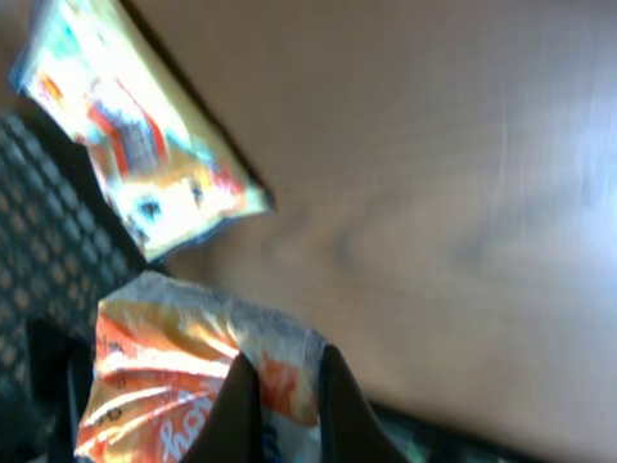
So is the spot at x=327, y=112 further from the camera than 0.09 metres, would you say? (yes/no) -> Yes.
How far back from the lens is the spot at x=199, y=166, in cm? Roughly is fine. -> I'd say 29 centimetres.
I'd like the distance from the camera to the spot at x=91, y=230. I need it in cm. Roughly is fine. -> I'd estimate 51 centimetres.
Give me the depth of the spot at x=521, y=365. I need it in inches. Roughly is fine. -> Maybe 10 inches.
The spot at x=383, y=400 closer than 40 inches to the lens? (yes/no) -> Yes.
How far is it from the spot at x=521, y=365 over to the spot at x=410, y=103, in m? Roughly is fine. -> Looks like 0.16 metres.
